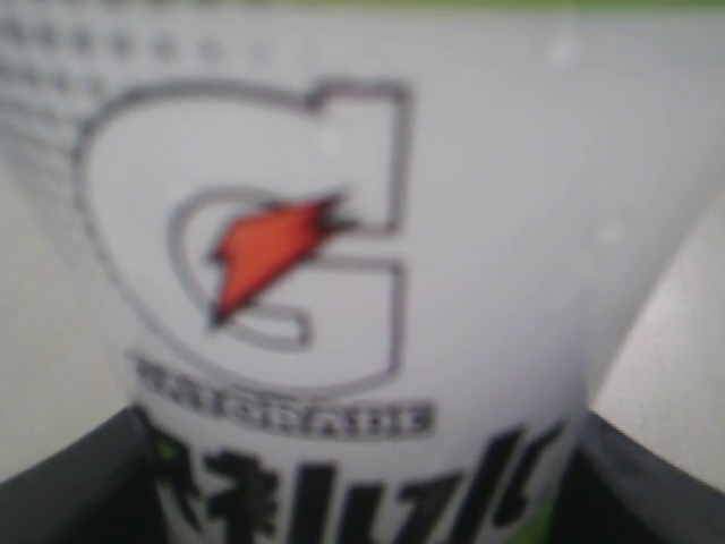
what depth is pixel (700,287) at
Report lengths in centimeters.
22.6 centimeters
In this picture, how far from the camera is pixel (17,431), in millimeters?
201 millimeters
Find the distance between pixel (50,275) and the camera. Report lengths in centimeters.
29.1 centimeters
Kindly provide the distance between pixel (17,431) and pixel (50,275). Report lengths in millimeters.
110 millimeters
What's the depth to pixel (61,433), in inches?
7.8 inches
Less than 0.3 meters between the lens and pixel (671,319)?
yes
